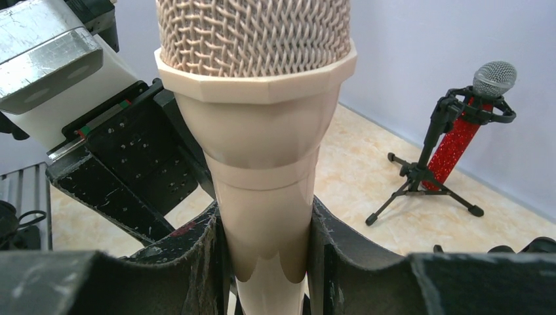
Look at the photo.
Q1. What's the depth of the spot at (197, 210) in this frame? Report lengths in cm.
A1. 51.3 centimetres

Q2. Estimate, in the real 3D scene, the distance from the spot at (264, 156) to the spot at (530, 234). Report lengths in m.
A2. 0.571 metres

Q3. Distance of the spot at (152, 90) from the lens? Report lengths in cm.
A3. 15.5 centimetres

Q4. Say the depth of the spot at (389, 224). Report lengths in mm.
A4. 475 millimetres

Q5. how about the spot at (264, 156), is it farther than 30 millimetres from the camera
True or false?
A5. True

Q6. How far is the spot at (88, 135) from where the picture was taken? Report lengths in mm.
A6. 141 millimetres

